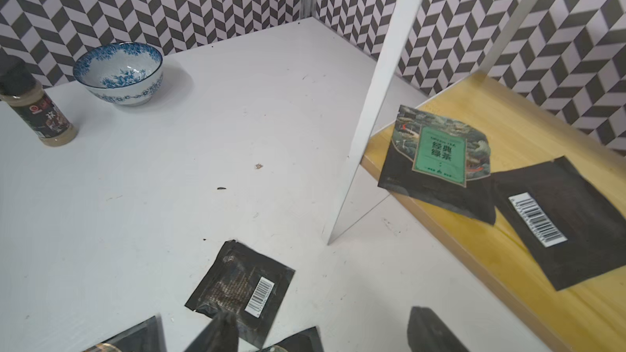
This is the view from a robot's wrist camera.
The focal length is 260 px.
Operator: Starting from the white leg at column 400, row 16, which way in the image do you go to reach the thin black sachet at column 578, row 235: up or down?
Robot: down
Operator: Using the thin black sachet at column 578, row 235 as the anchor, say whether the white leg at column 400, row 16 is right or left of it in the image.
Robot: left
